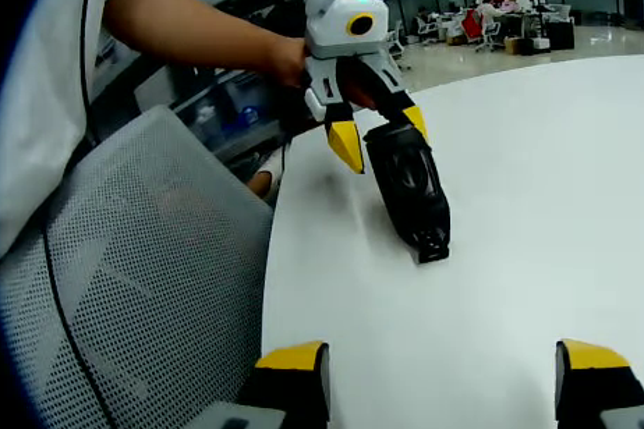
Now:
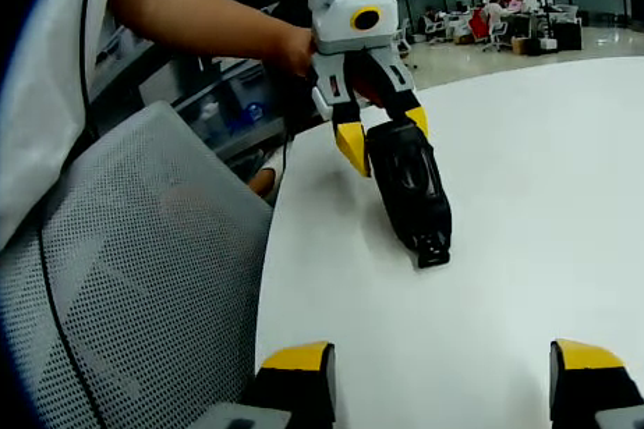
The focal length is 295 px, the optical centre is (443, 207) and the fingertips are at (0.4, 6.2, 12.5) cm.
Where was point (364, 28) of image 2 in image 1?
[359, 33]
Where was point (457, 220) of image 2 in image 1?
[456, 218]
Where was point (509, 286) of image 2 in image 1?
[506, 281]
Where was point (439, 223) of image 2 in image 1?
[439, 220]
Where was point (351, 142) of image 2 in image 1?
[346, 141]
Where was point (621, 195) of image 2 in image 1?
[614, 192]
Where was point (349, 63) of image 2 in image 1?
[341, 67]
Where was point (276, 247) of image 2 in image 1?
[277, 247]
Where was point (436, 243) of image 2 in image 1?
[436, 239]
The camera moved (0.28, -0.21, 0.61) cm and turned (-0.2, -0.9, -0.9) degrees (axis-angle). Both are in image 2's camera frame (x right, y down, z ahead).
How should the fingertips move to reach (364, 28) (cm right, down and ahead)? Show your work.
Same point in image 1: (359, 33)
Lens distortion: too large to triangulate
Estimated depth ≈ 22.2 cm
Right of the camera ≈ -7.1 cm
Down from the camera ≈ -16.0 cm
From the fingertips = (right, down, depth) - fingertips = (-7.1, -16.0, 22.2) - (0.4, 6.2, 12.5) = (-7.5, -22.2, 9.7) cm
Between the fingers? no
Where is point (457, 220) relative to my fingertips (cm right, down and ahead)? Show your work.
Same point in image 1: (456, 218)
Lens distortion: small
Corrected for the turn = (456, 218) rotated by (0.2, 0.9, 0.9) degrees = (460, 217)
Shift in x = 460 - 457 = 3 px, too small to triangulate
Estimated depth ≈ 24.8 cm
Right of the camera = (x - centre x) * depth / focal length = (457 - 443) * 24.8 / 295 = 1.2 cm
Down from the camera = (y - centre y) * depth / focal length = (220 - 207) * 24.8 / 295 = 1.1 cm
From the fingertips = (right, down, depth) - fingertips = (1.2, 1.1, 24.8) - (0.4, 6.2, 12.5) = (0.8, -5.1, 12.3) cm
Between the fingers? no
